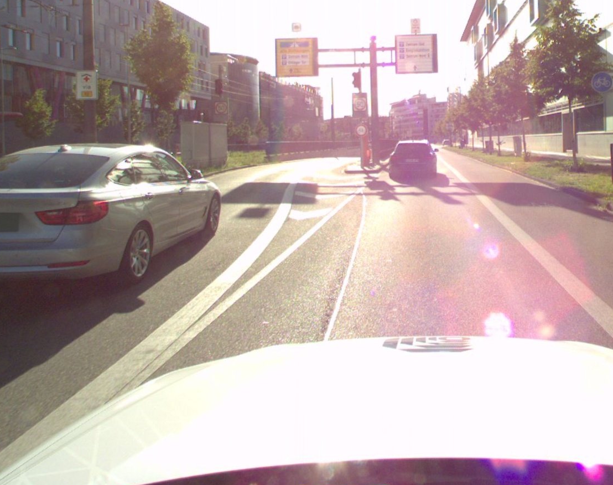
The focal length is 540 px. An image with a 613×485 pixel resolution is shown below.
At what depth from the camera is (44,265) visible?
4891 millimetres

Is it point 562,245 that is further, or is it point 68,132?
point 68,132

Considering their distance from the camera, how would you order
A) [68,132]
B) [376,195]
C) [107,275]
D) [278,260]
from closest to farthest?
[107,275] → [278,260] → [376,195] → [68,132]

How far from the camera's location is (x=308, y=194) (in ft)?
48.5

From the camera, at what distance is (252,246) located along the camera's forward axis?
8.14 meters

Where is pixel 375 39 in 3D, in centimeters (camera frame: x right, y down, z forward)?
(398, -1177, 3032)

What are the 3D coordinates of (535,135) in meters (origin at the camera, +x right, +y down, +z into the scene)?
(21.17, -9.42, 46.19)

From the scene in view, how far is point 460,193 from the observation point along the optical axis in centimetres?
1405

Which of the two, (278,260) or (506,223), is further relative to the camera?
(506,223)

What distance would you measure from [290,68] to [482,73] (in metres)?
22.5

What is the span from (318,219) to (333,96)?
2417 inches

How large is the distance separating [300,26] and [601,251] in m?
27.8

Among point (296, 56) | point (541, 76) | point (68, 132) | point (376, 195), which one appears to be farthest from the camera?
point (68, 132)

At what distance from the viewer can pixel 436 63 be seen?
29473mm

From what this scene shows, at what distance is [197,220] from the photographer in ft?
28.2

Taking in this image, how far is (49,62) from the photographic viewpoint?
73154 millimetres

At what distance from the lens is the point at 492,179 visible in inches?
719

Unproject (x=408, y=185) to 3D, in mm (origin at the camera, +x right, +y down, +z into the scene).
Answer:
(3165, -1678, 16510)

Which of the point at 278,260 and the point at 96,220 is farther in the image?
the point at 278,260

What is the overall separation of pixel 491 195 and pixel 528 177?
21.4ft

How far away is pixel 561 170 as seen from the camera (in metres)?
19.4

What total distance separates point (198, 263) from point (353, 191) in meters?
8.87

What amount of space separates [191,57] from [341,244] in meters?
16.6
